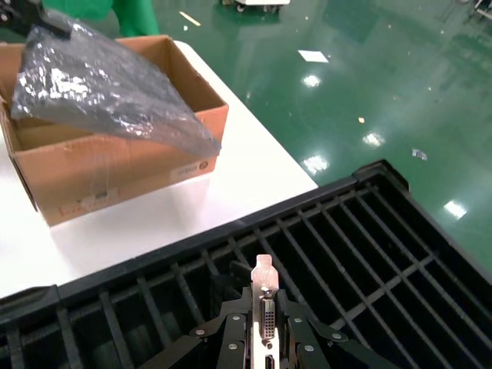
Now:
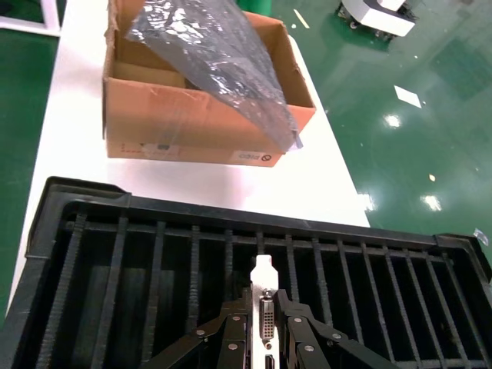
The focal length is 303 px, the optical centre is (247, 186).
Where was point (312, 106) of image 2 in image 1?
[223, 104]
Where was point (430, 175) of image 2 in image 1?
[359, 118]
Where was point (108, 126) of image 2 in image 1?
[36, 198]
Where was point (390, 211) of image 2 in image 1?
[338, 164]
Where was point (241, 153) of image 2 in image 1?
[178, 170]
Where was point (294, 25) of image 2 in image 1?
[185, 27]
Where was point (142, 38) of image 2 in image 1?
[28, 111]
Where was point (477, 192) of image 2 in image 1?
[402, 117]
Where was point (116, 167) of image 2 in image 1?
[62, 233]
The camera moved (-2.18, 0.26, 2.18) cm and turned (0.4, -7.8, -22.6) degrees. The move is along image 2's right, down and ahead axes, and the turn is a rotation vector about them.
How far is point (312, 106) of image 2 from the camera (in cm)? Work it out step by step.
Same point in image 1: (223, 104)
Lens distortion: small
With the camera's turn undone = (223, 104) rotated by (-0.4, 7.8, 22.6) degrees = (296, 111)
Disparity in x = 296 - 312 = -16 px
Pixels from centre = 296 - 247 = 49 px
Depth = (focal length * move right - pixels from centre * move ahead) / disparity = (303 * (-2.18) - 49 * 2.18) / (-16) = (-660.54 - 106.82) / (-16) = -767.36 / (-16) = 48.0 cm
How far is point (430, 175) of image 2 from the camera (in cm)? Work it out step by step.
Same point in image 1: (359, 118)
Lens distortion: small
With the camera's turn undone = (359, 118) rotated by (-0.4, 7.8, 22.6) degrees = (426, 175)
Disparity in x = 426 - 430 = -4 px, too small to triangulate
Depth: about 209.6 cm
